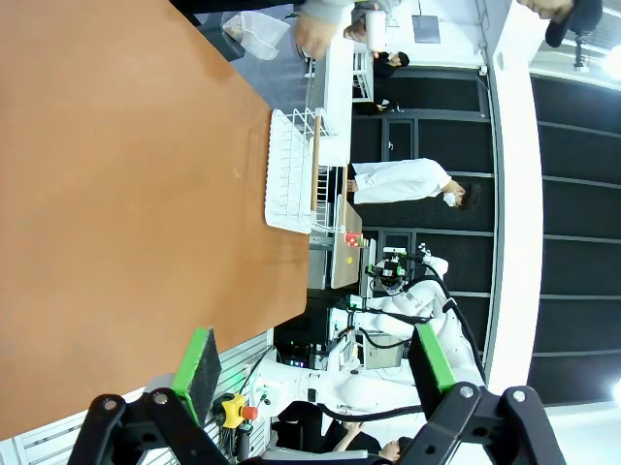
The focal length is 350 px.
The yellow emergency-stop box located at (236, 412) sits 2.7ft from the camera.
The Euclidean distance from the surface at (257, 371) to the yellow emergency-stop box located at (236, 412) measures 0.8ft.
Measured point to point, the surface at (587, 264) and the surface at (160, 101) are 17.3ft apart.
In this image, the depth of the surface at (427, 153) is roughly 16.4ft.
The surface at (528, 357) lies at roughly 13.0ft from the camera.
The scene depth at the surface at (524, 98) is 13.5ft.
The segment joining the surface at (528, 357) and the surface at (190, 251) has a length of 16.2ft.
The distance from the surface at (524, 98) to the surface at (427, 153) is 5.7ft.
